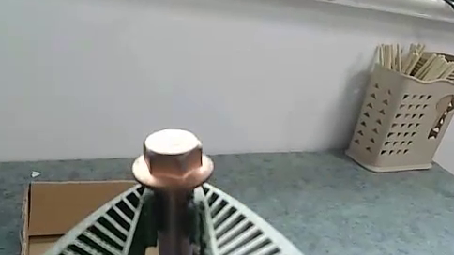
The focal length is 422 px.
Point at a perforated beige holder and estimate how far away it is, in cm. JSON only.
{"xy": [403, 118], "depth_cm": 65.6}
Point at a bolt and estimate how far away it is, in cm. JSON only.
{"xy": [172, 210], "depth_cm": 11.7}
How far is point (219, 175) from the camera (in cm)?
56.9
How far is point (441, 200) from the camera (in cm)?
62.8
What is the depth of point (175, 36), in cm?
51.9
